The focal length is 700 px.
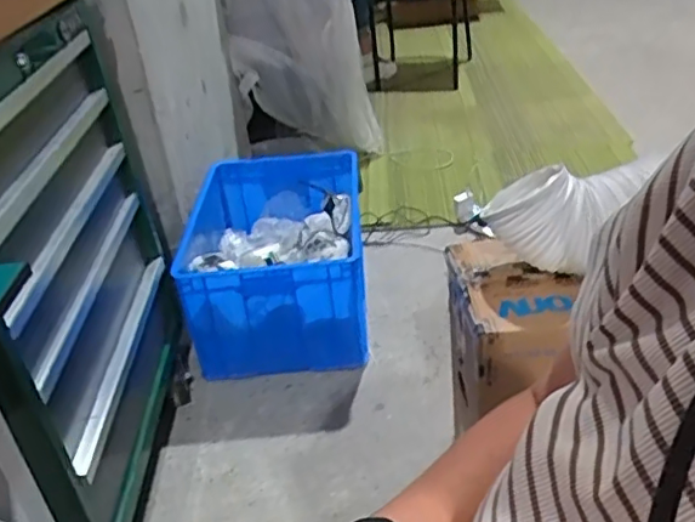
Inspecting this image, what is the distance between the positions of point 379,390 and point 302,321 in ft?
0.793

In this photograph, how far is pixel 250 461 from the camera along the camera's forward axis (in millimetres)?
1481

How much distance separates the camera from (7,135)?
926 mm

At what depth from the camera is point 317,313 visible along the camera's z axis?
1611 millimetres

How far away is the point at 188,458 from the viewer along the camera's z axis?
1.510 metres

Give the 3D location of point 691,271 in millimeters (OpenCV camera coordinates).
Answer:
(128, 4, 256)

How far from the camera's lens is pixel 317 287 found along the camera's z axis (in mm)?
1578

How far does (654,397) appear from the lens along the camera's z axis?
0.240 m

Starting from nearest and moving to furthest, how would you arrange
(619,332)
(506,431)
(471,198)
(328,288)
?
(619,332) → (506,431) → (328,288) → (471,198)

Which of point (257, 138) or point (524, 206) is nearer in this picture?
point (524, 206)

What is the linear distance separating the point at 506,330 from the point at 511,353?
0.039m

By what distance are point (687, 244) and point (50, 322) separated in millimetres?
976

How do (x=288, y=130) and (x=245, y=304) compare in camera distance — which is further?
(x=288, y=130)

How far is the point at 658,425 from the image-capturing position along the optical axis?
9.17 inches

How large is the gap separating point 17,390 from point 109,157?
0.433 metres

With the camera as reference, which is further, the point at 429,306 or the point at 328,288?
the point at 429,306

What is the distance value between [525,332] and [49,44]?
0.861 meters

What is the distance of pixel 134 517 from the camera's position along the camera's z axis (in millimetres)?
1440

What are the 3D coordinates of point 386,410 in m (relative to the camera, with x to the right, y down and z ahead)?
(0.087, 0.335, 1.559)

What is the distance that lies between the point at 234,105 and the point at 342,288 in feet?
3.880

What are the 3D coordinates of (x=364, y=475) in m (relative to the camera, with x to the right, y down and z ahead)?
(0.034, 0.422, 1.376)

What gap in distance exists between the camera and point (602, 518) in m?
0.239

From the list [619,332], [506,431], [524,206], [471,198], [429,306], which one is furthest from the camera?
[471,198]
